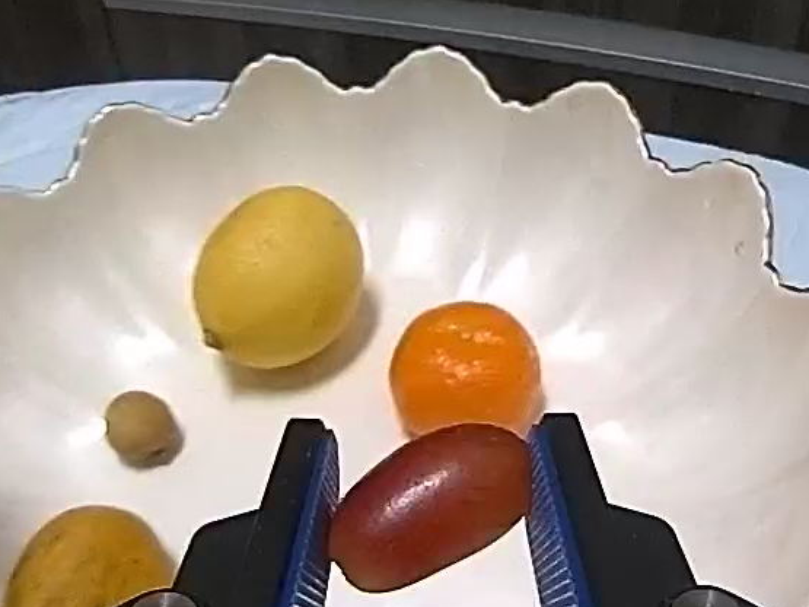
**If something were placed exactly halfway between the lemon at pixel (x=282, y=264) and the red oblong tomato at pixel (x=452, y=489), would it appear to the left of the lemon?**
no

**Taking error as where the robot ended minus where it should be, in image x increasing rightward: if it should be at the lemon but ended at the red oblong tomato at pixel (x=452, y=489), is the error negative or positive?**
positive

**Of the red oblong tomato at pixel (x=452, y=489) and the lemon, is the lemon the one that isn't nearer the camera?**
yes

